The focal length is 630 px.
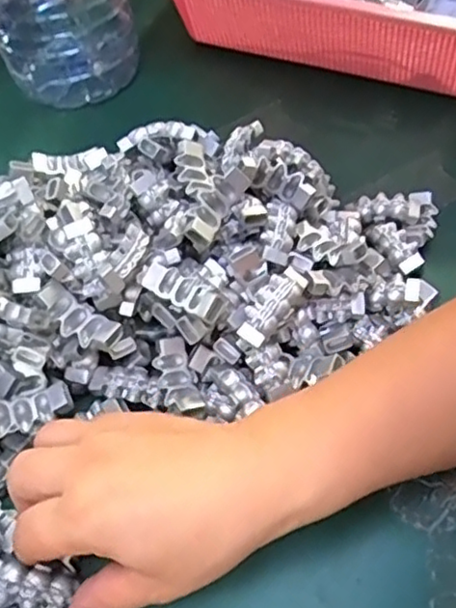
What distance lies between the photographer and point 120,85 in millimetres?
507

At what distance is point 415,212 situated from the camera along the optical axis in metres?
0.396

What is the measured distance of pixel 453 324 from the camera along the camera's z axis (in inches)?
11.15

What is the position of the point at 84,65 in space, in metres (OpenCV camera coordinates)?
(-0.114, -0.190, 0.503)

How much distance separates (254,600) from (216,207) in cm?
19.8

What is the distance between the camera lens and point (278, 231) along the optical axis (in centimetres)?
35.3

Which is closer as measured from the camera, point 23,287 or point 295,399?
point 295,399

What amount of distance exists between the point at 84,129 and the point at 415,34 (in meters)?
0.249

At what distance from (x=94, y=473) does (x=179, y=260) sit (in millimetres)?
127

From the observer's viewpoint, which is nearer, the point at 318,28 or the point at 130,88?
the point at 318,28

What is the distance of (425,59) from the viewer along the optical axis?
434 mm

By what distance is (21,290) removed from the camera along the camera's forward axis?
340 mm

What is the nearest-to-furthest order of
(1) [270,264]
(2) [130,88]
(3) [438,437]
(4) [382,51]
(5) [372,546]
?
(3) [438,437] → (5) [372,546] → (1) [270,264] → (4) [382,51] → (2) [130,88]

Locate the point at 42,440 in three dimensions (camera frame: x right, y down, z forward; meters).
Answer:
(-0.086, 0.063, 0.302)

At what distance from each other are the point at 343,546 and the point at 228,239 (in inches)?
6.78

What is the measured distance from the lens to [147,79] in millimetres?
501

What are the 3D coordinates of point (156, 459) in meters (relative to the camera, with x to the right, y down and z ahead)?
(-0.029, 0.063, 0.263)

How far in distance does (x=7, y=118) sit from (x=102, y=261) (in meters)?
0.235

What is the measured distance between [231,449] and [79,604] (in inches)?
4.04

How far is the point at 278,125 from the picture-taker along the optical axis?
47.2 cm

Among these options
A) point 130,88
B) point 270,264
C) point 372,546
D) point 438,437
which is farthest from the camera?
point 130,88

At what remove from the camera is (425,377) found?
27.3 cm

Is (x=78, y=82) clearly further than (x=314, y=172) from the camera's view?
Yes
